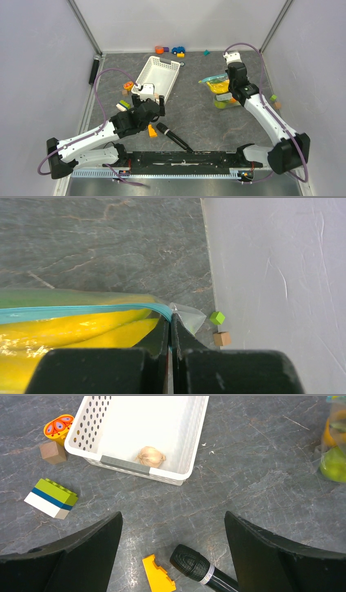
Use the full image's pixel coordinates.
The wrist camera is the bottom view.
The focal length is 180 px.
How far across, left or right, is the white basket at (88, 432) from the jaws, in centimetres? Left 16.0 centimetres
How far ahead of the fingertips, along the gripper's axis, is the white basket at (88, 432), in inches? ~8.5 inches
